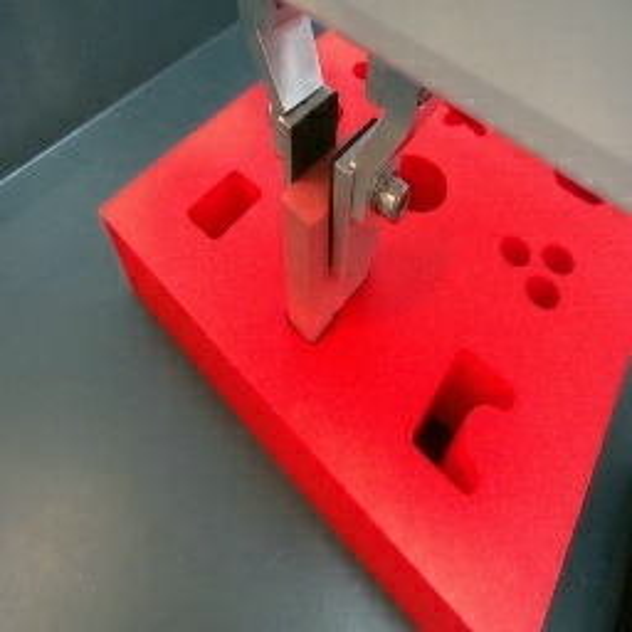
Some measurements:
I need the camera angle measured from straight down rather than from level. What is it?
36°
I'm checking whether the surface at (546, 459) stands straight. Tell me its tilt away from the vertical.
89°
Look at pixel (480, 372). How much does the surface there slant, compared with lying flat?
85°
